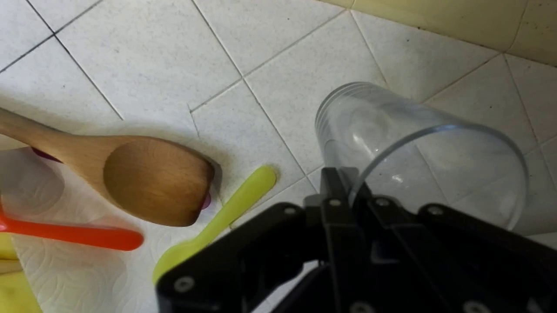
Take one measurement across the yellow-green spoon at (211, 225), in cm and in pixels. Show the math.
Real size ≈ 15.6 cm
Endpoints: (152, 279), (273, 170)
Size in pixels = √((273 - 152)² + (279 - 170)²) = 163 px
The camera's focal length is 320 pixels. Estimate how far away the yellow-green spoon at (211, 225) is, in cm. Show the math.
Depth = focal length × real size / size in pixels = 320 × 15.6 / 163 = 30.6 cm
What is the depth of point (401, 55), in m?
0.29
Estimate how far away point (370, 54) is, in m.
0.29
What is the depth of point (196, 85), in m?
0.28
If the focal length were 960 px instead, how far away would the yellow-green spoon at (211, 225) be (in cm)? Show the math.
Depth = focal length × real size / size in pixels = 960 × 15.6 / 163 = 91.9 cm
